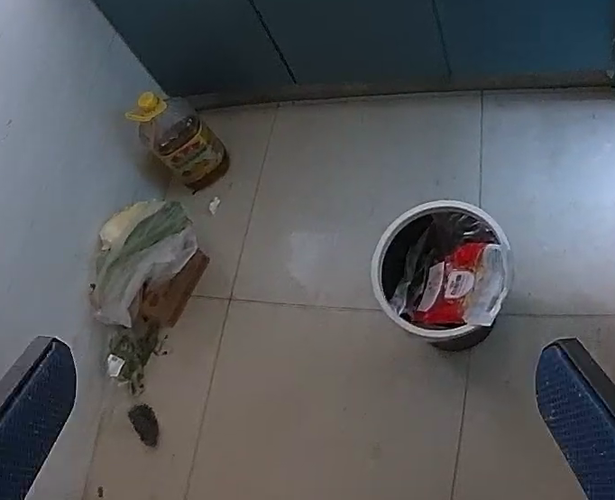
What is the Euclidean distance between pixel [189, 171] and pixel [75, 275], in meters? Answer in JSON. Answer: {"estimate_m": 0.4}
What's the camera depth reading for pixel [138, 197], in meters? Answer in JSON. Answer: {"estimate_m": 1.4}
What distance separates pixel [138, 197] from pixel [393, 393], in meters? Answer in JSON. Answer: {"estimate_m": 0.8}
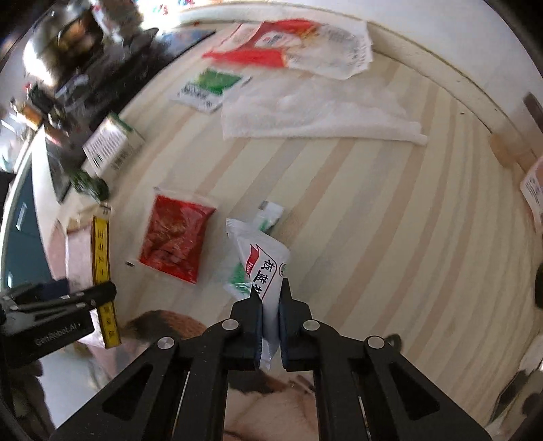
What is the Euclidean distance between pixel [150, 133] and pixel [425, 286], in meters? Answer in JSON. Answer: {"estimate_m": 0.4}
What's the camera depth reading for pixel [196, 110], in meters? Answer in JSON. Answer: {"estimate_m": 0.2}
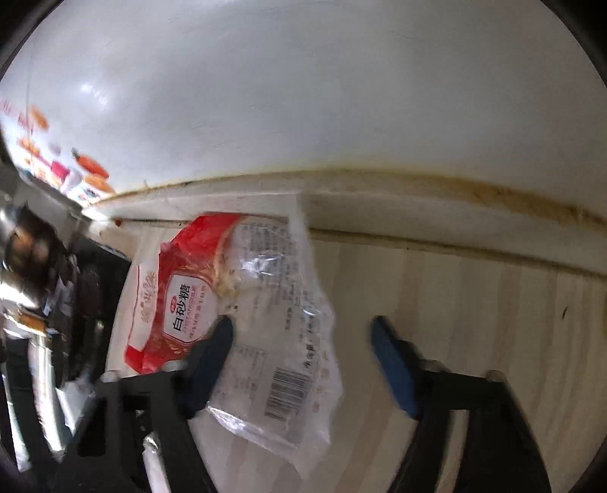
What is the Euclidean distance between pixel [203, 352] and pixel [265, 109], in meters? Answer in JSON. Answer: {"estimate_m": 0.1}
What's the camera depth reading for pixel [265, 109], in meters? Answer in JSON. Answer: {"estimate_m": 0.1}
